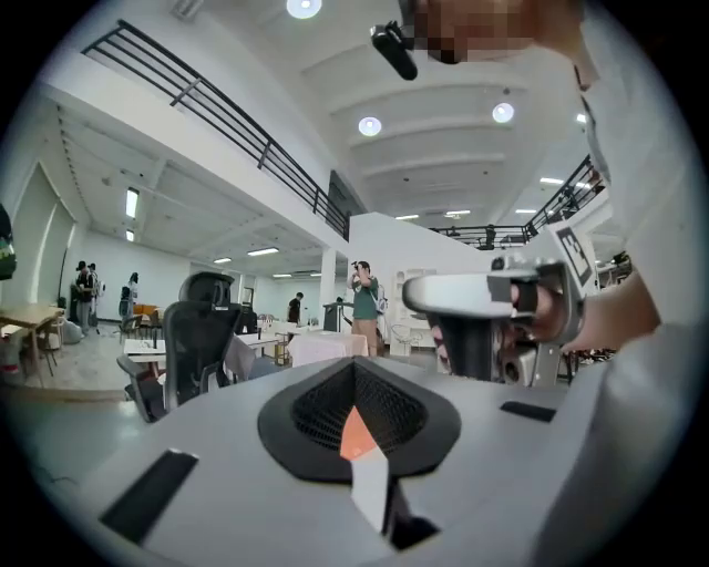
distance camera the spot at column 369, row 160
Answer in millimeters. 4832 millimeters.
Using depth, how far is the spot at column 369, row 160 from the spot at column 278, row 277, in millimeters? 5390 millimeters.
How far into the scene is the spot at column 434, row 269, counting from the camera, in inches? 140.9 inches.
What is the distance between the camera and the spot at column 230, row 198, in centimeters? 209.1 centimeters.
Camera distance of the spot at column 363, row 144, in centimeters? 426.5 centimeters.
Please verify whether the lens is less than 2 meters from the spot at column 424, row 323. No.
